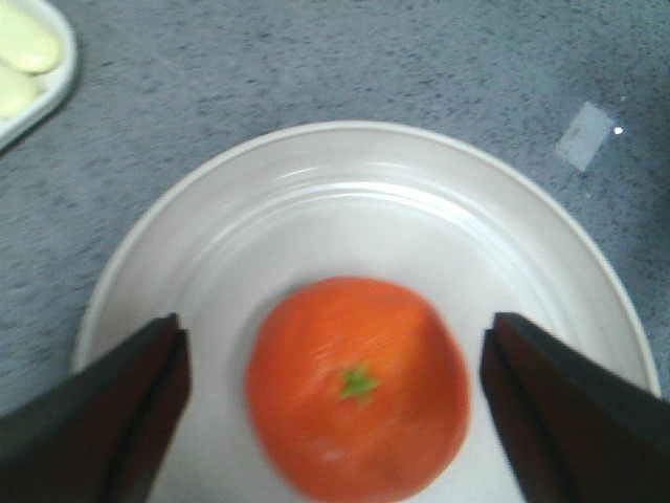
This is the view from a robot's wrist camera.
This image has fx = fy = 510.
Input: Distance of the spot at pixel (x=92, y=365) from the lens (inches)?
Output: 3.4
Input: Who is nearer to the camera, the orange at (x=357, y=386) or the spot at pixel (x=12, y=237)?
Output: orange at (x=357, y=386)
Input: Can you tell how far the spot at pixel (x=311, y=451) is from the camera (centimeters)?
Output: 13.7
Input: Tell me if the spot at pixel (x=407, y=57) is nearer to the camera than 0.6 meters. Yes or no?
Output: Yes
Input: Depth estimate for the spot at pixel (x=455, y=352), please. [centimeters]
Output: 15.3
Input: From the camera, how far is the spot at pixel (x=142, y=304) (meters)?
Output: 0.181
